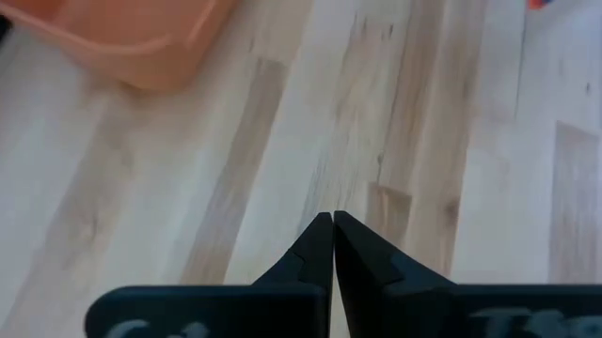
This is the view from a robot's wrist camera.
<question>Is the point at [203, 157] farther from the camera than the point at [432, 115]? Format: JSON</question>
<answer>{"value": false}</answer>
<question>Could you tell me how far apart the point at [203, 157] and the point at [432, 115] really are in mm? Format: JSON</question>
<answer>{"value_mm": 221}</answer>
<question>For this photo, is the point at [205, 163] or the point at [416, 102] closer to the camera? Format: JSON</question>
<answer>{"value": "point at [205, 163]"}</answer>
